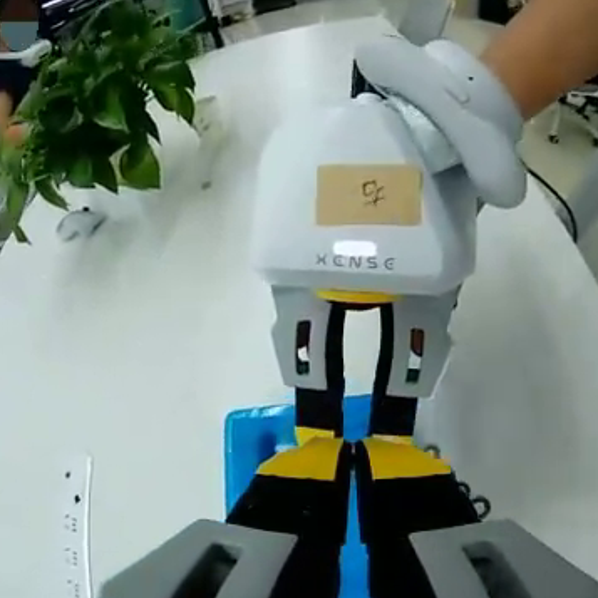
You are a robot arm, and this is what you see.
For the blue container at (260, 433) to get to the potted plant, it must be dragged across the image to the left.
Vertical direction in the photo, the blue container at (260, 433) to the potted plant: up.
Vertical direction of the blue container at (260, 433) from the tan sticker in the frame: down
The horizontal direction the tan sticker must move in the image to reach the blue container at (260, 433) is left.
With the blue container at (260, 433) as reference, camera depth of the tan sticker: closer.
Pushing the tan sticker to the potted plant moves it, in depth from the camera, farther
